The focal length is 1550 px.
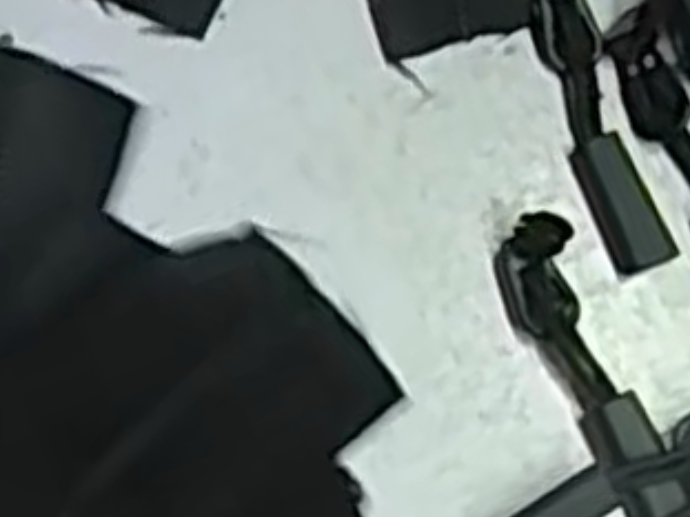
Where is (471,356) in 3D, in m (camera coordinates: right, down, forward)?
(0.020, 0.016, 0.254)

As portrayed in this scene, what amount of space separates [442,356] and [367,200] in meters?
0.029

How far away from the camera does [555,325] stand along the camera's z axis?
0.253 metres

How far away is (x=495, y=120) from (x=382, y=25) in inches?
1.00

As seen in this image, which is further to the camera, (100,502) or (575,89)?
(575,89)

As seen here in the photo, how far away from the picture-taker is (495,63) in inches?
10.64

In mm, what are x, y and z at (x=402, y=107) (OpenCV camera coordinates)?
(10, -26, 266)

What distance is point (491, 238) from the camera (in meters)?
0.260

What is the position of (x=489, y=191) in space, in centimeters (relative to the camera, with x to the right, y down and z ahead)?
(2.4, -1.1, 26.3)

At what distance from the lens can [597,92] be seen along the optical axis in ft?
0.876

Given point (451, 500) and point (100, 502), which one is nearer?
point (100, 502)

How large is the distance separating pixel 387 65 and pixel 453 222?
30mm

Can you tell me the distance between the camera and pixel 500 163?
0.265 metres

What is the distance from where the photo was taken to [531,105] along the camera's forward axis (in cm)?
26.8

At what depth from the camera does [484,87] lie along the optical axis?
0.269 meters

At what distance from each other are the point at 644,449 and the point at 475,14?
7.9 centimetres

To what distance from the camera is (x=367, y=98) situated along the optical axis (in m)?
0.266

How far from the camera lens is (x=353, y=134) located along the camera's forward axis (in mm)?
265

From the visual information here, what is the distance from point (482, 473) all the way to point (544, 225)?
0.042 metres
